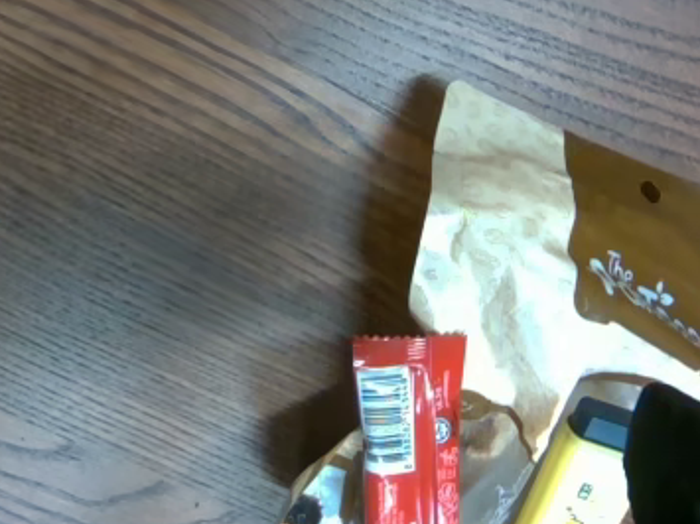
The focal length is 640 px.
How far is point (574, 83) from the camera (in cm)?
21.7
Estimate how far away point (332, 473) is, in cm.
20.4
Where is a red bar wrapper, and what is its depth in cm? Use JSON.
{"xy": [409, 369], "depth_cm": 18.9}
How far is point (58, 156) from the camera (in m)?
0.22
